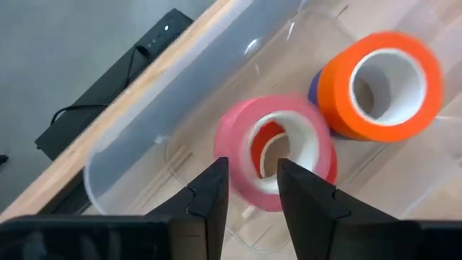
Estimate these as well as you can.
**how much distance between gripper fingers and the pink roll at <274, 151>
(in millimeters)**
64mm.

